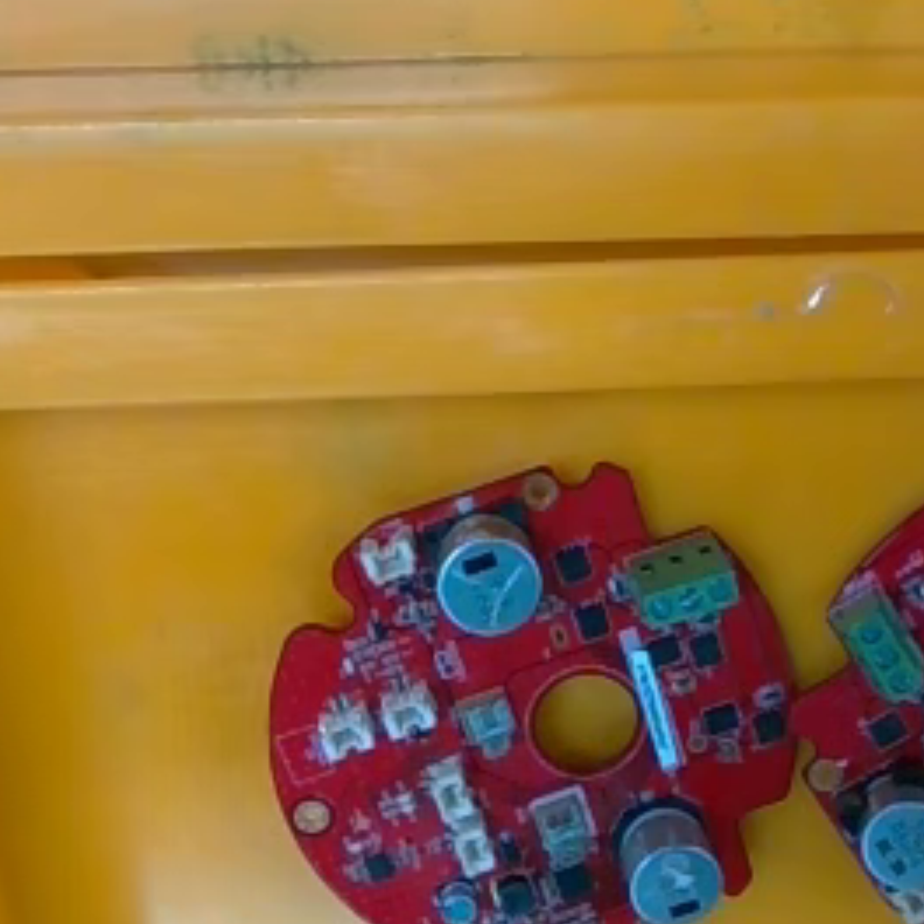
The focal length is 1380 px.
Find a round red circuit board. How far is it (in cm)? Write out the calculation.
Pixel: (418, 768)
Endpoints: (292, 821), (774, 623)
Size in the image = √((774 - 292)² + (821 - 623)²) = 521 px
Actual size ≈ 9.0 cm
Distance = focal length · actual size / size in the image = 1380 · 9.0 / 521 = 23.8 cm
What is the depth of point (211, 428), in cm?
23.0
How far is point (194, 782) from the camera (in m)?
0.254
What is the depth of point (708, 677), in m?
0.242
